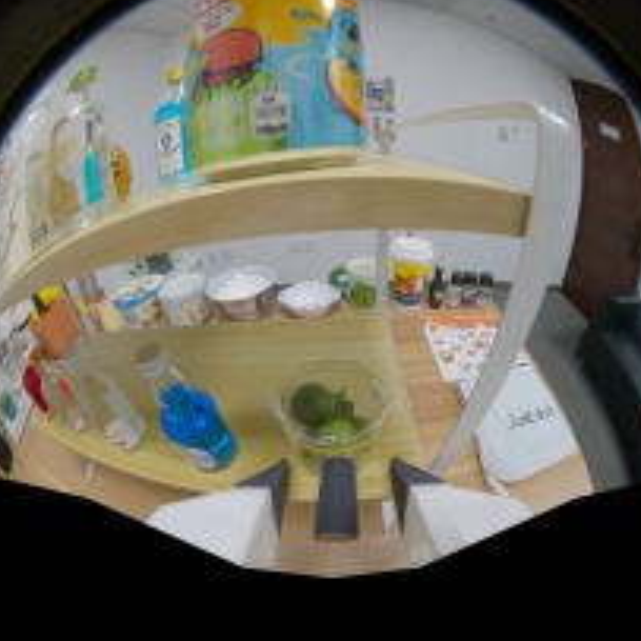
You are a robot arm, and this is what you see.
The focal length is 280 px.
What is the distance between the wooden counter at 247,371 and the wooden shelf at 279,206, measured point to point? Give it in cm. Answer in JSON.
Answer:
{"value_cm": 21.5}
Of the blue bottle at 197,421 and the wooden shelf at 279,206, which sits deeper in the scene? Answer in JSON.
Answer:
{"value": "blue bottle"}
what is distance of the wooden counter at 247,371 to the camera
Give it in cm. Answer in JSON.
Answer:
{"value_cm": 24.4}
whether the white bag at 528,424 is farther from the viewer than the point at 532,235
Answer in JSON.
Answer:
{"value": true}
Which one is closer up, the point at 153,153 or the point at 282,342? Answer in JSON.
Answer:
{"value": "point at 282,342"}
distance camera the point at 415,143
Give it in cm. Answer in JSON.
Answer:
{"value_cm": 147.0}
